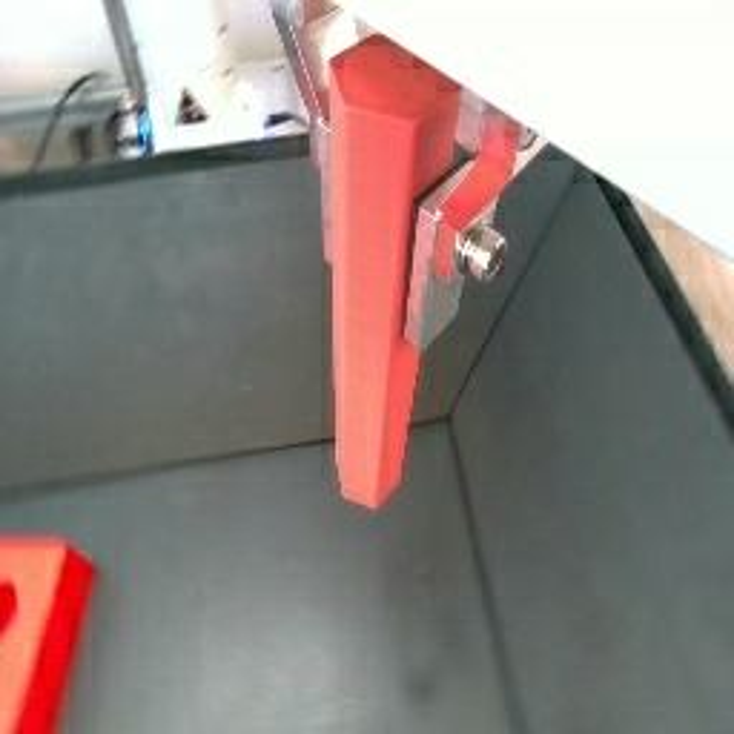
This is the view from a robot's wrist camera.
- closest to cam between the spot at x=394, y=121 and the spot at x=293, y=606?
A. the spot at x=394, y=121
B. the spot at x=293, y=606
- A. the spot at x=394, y=121
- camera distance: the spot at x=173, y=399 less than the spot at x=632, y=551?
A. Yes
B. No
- B. No
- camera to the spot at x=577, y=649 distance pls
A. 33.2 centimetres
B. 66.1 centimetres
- A. 33.2 centimetres
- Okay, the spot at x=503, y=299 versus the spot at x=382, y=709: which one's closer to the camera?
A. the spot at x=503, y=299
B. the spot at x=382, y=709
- B. the spot at x=382, y=709
